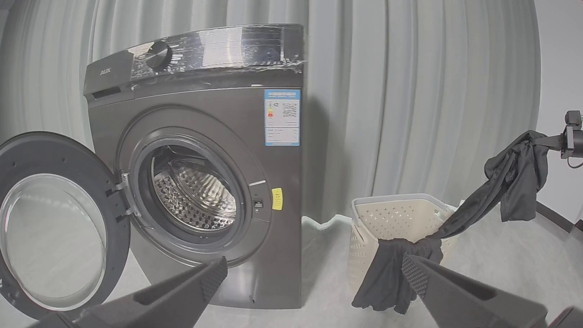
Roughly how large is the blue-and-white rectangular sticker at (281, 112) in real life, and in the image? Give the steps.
Actual size ~ 11.0 cm
Edges: (281, 145), (282, 89)
Apparent size = sqrt((282 - 281)**2 + (145 - 89)**2) = 56 px
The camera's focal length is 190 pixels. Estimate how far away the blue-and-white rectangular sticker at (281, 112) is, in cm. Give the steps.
Distance from the camera = focal length * actual size / apparent size = 190 * 11.0 / 56 = 37.3 cm
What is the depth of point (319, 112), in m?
0.90
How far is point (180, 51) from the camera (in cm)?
28.9
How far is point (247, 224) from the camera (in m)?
0.44
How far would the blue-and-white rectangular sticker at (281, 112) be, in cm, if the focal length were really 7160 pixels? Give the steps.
Distance from the camera = focal length * actual size / apparent size = 7160 * 11.0 / 56 = 1406.4 cm
